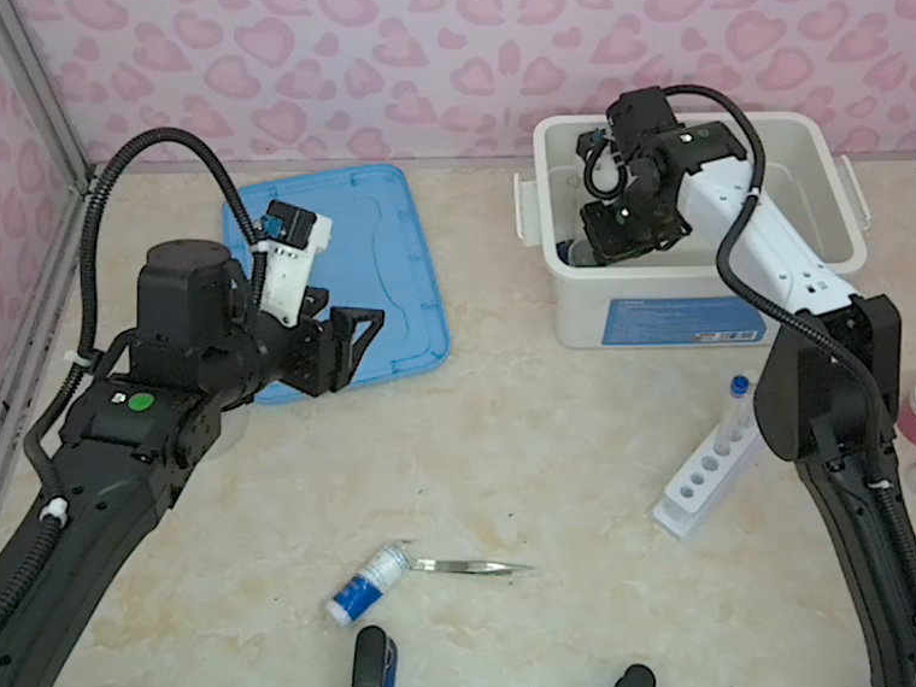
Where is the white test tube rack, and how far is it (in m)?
(686, 498), 0.877 m
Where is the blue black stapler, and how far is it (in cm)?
(374, 650), 78.5 cm
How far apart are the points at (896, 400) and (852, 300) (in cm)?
9.0
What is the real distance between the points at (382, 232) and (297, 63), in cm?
23.9
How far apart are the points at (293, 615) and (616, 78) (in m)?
0.738
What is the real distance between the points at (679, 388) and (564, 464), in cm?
16.4
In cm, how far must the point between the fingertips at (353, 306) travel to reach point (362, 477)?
23.5
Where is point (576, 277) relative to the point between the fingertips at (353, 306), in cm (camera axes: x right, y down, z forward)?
21.3, -2.1, 12.0
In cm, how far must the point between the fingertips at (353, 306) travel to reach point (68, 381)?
25.3
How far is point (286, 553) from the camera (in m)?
0.895
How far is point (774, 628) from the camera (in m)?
0.847
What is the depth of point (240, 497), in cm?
92.8
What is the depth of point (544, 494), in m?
0.938
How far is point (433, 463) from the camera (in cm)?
95.5
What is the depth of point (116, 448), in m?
0.543
